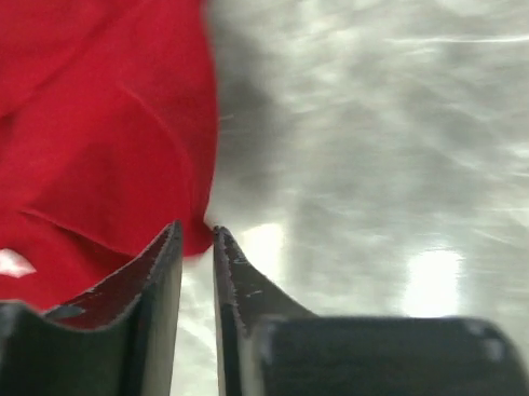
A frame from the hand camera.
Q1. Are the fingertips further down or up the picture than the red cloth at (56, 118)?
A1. down

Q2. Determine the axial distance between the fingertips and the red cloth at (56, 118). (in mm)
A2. 174 mm

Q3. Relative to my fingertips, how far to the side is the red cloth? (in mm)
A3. left 123 mm

